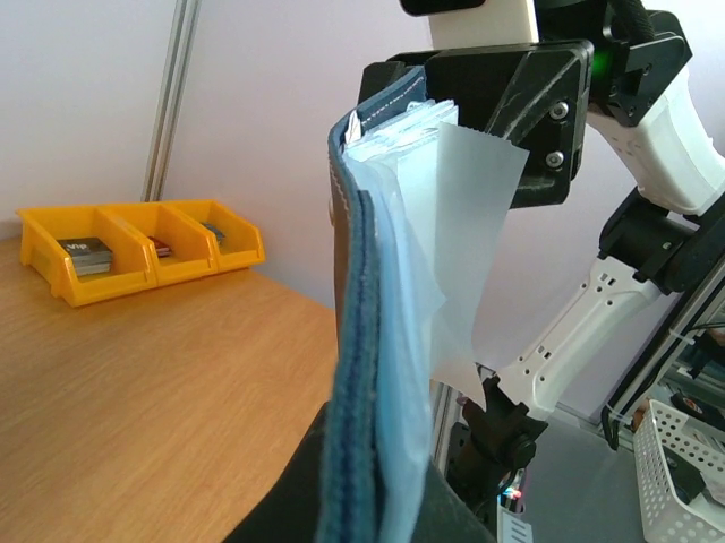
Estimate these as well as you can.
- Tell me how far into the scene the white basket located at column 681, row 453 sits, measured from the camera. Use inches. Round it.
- About 30 inches.
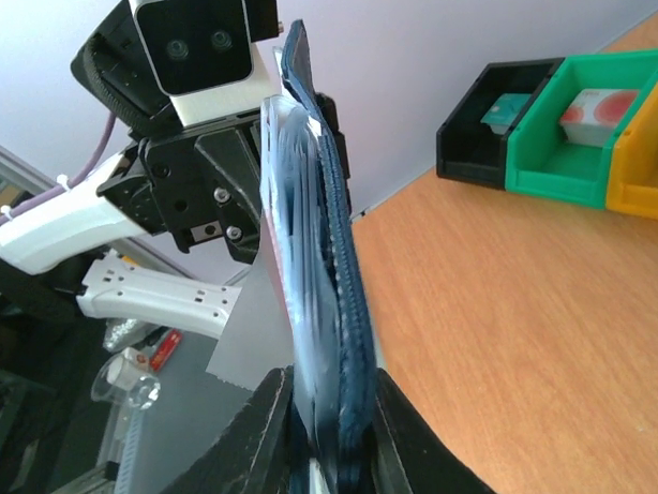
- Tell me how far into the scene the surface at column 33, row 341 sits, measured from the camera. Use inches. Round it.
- About 154 inches.
